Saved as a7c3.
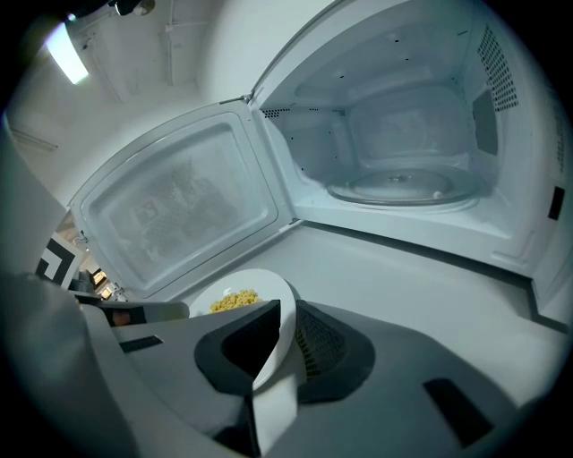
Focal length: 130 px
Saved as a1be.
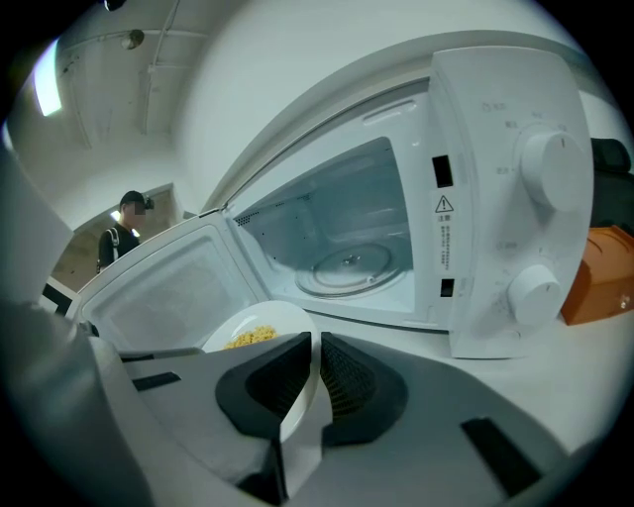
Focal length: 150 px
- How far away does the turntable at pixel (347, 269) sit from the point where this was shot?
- About 30.0 centimeters from the camera.
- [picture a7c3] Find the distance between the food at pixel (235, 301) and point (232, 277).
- 3.0 centimeters or so.
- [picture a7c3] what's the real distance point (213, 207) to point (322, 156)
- approx 26.5 centimeters
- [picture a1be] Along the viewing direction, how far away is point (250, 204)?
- Estimated at 21.3 centimeters.
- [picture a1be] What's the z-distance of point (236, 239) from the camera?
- It's roughly 27.6 centimeters from the lens.
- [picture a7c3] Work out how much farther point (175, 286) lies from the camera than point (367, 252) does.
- Depth difference is 3.2 centimeters.
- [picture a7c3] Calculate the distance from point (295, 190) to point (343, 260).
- I'd say 15.0 centimeters.
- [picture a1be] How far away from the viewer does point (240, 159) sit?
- Approximately 99.9 centimeters.
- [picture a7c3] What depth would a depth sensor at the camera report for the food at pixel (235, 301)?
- 13.9 centimeters, roughly.
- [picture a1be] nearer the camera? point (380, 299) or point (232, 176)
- Should be point (380, 299).
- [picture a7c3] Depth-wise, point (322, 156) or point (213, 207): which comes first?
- I'd say point (213, 207).
